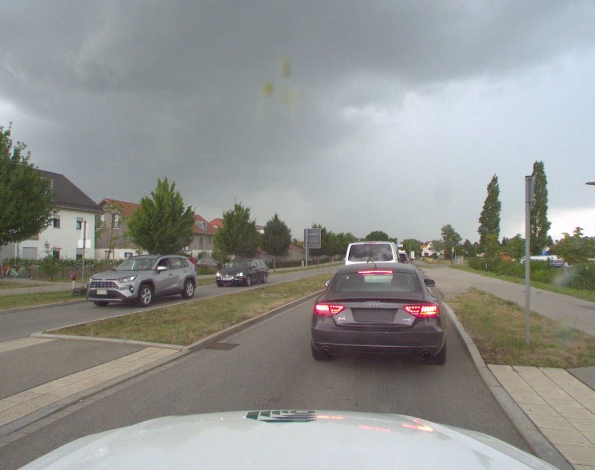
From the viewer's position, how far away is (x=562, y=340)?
277 inches

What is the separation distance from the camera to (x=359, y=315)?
523 cm

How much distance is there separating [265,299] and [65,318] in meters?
5.90

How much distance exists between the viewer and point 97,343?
23.0 ft

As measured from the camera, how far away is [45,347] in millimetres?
6659

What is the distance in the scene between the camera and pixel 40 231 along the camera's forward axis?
16.8m

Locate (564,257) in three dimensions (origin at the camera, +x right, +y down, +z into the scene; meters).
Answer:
(19.62, 1.69, 32.15)

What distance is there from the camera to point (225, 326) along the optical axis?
8560 millimetres

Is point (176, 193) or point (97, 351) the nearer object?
point (97, 351)

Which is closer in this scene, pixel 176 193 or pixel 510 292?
pixel 510 292

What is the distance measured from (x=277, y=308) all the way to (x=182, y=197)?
17.9 m

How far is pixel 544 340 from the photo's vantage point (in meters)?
6.97

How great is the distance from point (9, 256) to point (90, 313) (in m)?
26.2

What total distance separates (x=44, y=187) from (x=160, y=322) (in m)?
11.6

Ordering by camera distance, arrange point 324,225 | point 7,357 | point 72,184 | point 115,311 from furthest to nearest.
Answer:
point 324,225
point 72,184
point 115,311
point 7,357

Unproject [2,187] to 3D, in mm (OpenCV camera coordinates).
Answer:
(-11041, -1738, 15052)

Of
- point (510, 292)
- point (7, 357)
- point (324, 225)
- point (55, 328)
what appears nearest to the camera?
point (7, 357)

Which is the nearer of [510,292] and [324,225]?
[510,292]

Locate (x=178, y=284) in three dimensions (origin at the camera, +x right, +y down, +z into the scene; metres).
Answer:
(-4.24, 1.73, 14.43)

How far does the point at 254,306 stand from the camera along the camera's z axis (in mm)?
11563

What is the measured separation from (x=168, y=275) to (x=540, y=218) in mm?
74329

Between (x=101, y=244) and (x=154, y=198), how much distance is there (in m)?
38.4

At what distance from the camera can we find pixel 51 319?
402 inches
